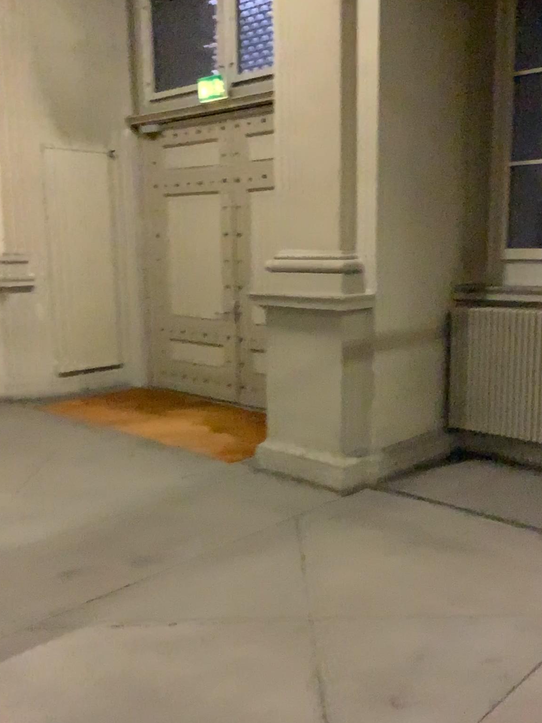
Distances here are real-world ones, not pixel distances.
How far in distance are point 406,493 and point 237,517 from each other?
3.84 feet

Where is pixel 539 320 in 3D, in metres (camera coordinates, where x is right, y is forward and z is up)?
(1.79, 4.94, 0.27)

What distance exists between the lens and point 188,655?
120 inches

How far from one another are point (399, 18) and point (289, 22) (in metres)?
0.71

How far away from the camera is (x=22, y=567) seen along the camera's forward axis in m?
3.87

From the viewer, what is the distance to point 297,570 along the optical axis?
3806 mm

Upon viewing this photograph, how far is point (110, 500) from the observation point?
15.7ft

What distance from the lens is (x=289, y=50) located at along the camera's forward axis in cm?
492

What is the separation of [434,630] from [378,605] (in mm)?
311

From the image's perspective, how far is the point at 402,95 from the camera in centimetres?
495

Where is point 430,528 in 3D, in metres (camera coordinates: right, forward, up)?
(0.93, 4.33, -0.97)

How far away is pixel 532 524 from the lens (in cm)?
428

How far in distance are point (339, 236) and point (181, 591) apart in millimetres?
2511

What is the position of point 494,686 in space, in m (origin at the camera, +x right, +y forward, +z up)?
(0.84, 2.79, -1.22)

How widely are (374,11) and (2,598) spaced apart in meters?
3.97

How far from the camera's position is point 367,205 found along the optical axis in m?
4.83

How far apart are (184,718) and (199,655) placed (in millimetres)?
403

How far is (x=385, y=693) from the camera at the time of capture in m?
2.77
